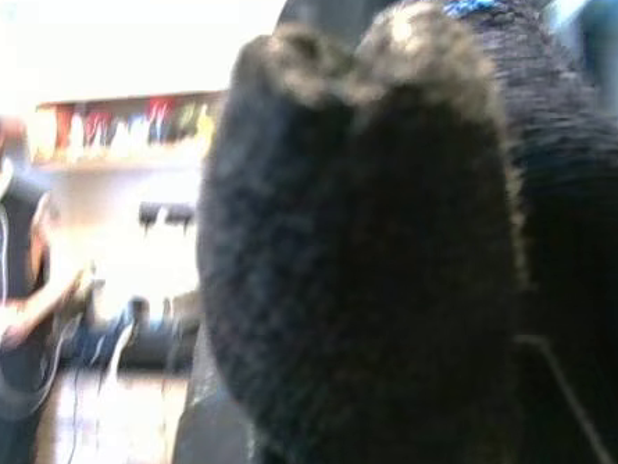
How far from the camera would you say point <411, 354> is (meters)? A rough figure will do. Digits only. 0.07
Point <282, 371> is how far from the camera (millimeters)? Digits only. 71
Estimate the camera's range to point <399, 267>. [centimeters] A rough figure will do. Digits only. 7
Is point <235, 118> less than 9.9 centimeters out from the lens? yep
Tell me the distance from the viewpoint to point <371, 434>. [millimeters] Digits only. 72
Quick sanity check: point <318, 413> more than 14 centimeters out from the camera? nope
